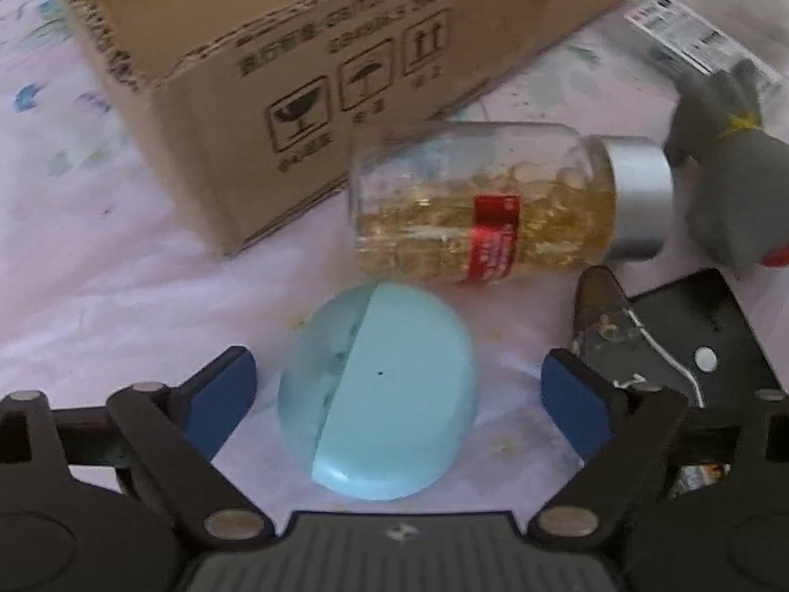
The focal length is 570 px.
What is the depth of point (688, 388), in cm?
14.3
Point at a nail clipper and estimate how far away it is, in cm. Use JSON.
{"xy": [613, 328], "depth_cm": 14.8}
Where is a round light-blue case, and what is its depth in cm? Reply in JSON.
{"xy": [377, 401], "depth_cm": 13.1}
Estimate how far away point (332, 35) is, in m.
0.139
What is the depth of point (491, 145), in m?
0.151
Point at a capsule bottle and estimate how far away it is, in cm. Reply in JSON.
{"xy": [483, 205], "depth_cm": 14.2}
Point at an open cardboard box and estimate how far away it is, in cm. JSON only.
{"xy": [408, 54], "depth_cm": 16.7}
